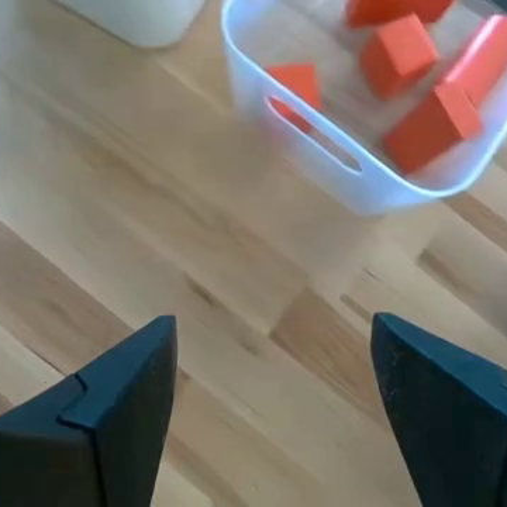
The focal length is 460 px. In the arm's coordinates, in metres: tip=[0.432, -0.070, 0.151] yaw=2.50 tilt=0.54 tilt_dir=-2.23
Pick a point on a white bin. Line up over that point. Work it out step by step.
White bin: at (278, 30)
Spot straight below the gripper: (249, 337)
Error right in the image ≈ 0.020 m
Error up in the image ≈ 0.199 m
Image right, in the arm's axes = (cos(yaw), sin(yaw)) = (cos(2.50), sin(2.50)) = (-0.801, 0.598)
Image up, in the arm's axes = (-sin(yaw), cos(yaw)) = (-0.598, -0.801)
Move = error right · image right + error up · image up = 0.020 · (-0.801, 0.598) + 0.199 · (-0.598, -0.801) = (-0.135, -0.147) m
Target = tip + move = (0.432, -0.070) + (-0.135, -0.147) = (0.297, -0.217) m
Distance to move = √((-0.135)² + (-0.147)²) = 0.200 m
Already lined up (within 0.02 m)? 0.200 ≥ 0.02, so no
